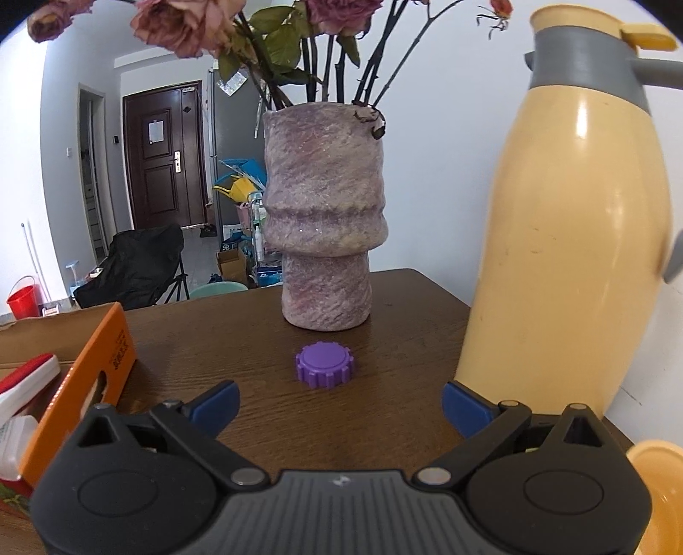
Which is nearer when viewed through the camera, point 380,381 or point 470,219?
point 380,381

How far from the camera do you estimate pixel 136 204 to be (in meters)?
3.695

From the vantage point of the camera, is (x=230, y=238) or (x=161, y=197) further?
(x=161, y=197)

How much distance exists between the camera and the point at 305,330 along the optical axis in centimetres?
36.7

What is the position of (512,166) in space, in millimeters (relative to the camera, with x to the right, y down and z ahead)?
(100, -83, 154)

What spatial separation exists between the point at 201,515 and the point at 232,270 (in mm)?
2150

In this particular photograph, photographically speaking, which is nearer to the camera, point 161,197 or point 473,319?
point 473,319

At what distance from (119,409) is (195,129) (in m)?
4.595

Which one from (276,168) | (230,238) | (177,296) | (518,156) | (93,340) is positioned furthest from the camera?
(230,238)

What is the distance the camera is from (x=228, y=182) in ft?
7.873

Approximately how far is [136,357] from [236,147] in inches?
106.22

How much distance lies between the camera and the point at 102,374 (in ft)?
0.728

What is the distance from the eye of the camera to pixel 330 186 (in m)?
0.276

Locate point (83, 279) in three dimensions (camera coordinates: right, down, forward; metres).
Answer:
(-2.365, -0.261, 2.170)

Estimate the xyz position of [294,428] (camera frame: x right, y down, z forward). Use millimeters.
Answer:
(-39, 95, 239)

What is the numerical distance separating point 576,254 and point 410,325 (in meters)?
0.256

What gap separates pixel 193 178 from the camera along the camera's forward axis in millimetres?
3867

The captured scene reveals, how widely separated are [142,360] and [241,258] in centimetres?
188.6

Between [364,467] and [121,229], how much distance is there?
4.495 metres

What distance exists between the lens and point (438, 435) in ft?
0.750

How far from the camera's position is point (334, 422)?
0.804ft

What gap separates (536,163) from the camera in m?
0.137

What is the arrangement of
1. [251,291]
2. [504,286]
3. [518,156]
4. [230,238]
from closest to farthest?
[518,156] < [504,286] < [251,291] < [230,238]
